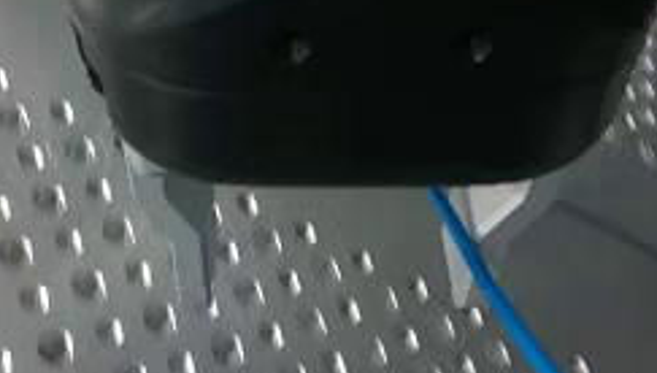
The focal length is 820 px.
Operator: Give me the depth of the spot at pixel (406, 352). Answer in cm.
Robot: Looks like 24.0 centimetres.
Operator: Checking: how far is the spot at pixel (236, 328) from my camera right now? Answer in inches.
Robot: I'd estimate 8.6 inches.
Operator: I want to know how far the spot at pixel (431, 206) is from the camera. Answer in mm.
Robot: Looks like 280 millimetres.
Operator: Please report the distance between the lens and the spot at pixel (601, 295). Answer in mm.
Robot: 292 millimetres or so.
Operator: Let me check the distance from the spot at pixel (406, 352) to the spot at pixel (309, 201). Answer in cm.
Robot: My estimate is 5.5 centimetres.
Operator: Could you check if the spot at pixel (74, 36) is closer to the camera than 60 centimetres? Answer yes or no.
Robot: Yes
